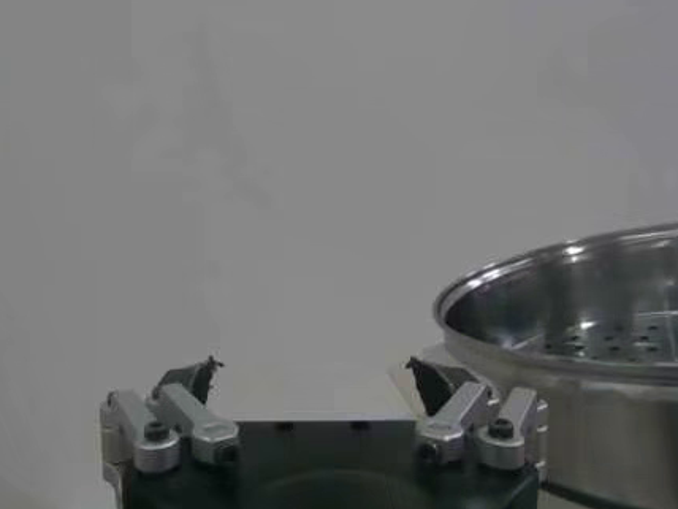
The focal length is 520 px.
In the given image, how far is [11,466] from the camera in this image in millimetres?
579

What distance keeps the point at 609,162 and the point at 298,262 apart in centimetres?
41.8

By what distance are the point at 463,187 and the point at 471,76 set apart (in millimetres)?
133

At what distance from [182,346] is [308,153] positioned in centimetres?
27.3

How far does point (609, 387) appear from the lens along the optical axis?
24.0 cm

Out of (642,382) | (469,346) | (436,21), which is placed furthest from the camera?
(436,21)

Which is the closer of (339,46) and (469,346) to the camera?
(469,346)

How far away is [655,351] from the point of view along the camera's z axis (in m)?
0.395

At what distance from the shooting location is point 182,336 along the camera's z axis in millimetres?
605

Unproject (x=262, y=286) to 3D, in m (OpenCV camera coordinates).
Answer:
(-0.093, 0.038, 0.619)

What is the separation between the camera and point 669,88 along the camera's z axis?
27.70 inches

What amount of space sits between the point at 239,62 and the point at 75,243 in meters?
0.278

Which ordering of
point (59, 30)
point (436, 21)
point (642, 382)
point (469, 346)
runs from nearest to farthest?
point (642, 382) → point (469, 346) → point (59, 30) → point (436, 21)

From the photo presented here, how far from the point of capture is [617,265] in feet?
1.454

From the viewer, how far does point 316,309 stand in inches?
25.12

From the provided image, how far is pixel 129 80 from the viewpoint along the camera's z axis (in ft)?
1.822

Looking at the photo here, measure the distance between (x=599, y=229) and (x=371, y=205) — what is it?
305mm

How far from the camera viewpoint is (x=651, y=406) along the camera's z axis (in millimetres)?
233

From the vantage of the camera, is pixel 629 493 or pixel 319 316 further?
pixel 319 316

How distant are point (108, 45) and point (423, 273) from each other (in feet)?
1.486

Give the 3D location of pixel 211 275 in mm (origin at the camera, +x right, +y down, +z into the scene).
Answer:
(-151, 24, 603)

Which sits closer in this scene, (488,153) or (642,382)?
(642,382)

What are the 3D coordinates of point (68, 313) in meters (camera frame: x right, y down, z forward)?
(-0.311, 0.068, 0.571)
